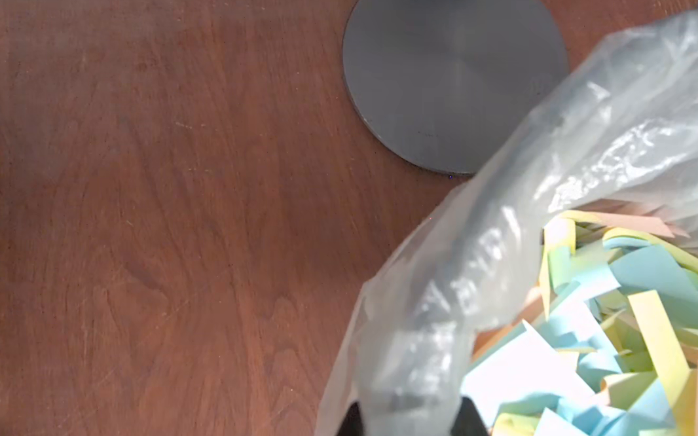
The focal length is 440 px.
(1) Which is farther out, pixel column 564, row 95 or pixel column 2, row 399?
[A] pixel column 2, row 399 [B] pixel column 564, row 95
Solution: A
(2) I'm checking: pixel column 390, row 114 further than 48 cm from the camera?
[A] No [B] Yes
Solution: A
(3) depth from camera for pixel column 56, row 272
[A] 33.9 cm [B] 16.2 cm
Solution: A
(4) Based on this photo, what's the distance between pixel column 2, row 399 and pixel column 56, row 272?
[A] 13.2 cm [B] 7.4 cm
Solution: B
(5) Please report the distance between the lens and pixel column 340, row 284.
[A] 15.3 cm [B] 71.8 cm [C] 155.6 cm [D] 33.1 cm
Solution: D
(6) How far off is pixel column 519, row 80 from whoever took this picture?
[A] 22.3 cm [B] 14.9 cm [C] 33.4 cm [D] 50.0 cm
Solution: C
(7) How far does the camera sit from pixel column 162, row 209?
[A] 67.1 cm [B] 34.3 cm
Solution: B
